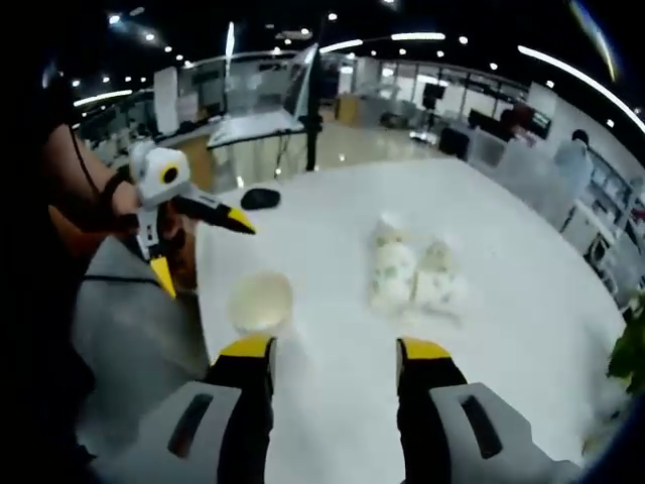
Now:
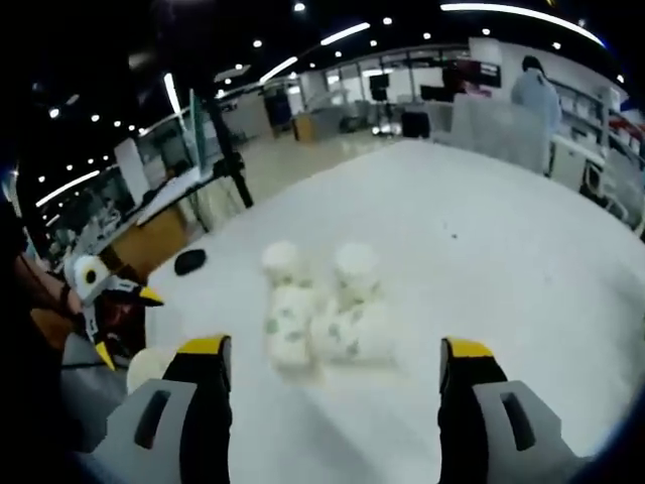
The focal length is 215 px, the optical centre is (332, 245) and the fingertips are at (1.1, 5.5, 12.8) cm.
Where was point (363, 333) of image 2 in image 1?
[454, 290]
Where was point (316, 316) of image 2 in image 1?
[421, 271]
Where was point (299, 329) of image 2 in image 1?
[411, 277]
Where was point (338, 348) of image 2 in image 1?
[435, 295]
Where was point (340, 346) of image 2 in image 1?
[437, 294]
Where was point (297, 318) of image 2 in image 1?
[410, 269]
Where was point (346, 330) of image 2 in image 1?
[445, 283]
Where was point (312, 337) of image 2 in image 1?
[417, 285]
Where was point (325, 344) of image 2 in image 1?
[427, 290]
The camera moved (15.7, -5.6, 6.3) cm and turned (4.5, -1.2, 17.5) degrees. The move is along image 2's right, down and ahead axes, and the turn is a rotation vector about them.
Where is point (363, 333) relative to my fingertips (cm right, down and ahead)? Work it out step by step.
Match in image 1: (454, 290)
Lens distortion: too large to triangulate
Depth ~ 18.6 cm
Right of the camera ~ 2.8 cm
Down from the camera ~ 8.1 cm
From the fingertips = (right, down, depth) - fingertips = (2.8, 8.1, 18.6) - (1.1, 5.5, 12.8) = (1.7, 2.6, 5.8) cm
Between the fingers? no
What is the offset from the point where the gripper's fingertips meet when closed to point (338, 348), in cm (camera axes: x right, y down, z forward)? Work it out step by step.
Match in image 1: (435, 295)
Lens distortion: too large to triangulate
Depth ~ 19.3 cm
Right of the camera ~ 0.5 cm
Down from the camera ~ 10.1 cm
From the fingertips = (right, down, depth) - fingertips = (0.5, 10.1, 19.3) - (1.1, 5.5, 12.8) = (-0.6, 4.6, 6.5) cm
Between the fingers? no
